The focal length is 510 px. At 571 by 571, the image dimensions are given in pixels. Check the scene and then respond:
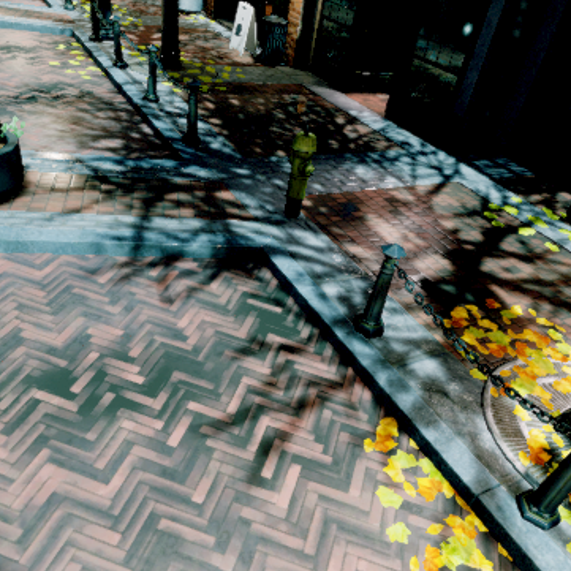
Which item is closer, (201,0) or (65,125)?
(65,125)

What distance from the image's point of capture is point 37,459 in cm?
316

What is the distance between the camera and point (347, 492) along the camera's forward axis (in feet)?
10.9

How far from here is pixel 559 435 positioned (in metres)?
3.88

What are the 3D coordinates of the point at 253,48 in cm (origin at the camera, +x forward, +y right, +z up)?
(1299, -79, 565)

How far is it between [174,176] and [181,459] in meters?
4.31

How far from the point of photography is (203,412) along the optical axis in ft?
12.2

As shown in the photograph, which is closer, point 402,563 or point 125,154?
point 402,563

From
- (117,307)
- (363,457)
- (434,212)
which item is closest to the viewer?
(363,457)

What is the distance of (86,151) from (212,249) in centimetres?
310

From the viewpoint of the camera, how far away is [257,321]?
4.72m

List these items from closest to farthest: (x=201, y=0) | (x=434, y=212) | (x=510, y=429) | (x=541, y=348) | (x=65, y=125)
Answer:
(x=510, y=429) < (x=541, y=348) < (x=434, y=212) < (x=65, y=125) < (x=201, y=0)

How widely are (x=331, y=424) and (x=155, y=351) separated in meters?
1.57

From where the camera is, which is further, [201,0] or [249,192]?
[201,0]

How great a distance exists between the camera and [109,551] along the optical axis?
8.99 feet

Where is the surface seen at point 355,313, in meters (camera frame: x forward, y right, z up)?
(4.82, 0.65, -0.30)

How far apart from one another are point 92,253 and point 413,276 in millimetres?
3409

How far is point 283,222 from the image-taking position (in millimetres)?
6144

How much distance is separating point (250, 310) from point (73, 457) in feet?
7.02

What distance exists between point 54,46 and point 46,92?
3249 mm

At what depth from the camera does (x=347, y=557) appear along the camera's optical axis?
293 centimetres

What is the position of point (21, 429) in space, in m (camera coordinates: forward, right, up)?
(3.33, -1.81, -0.99)

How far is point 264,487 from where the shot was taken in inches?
128
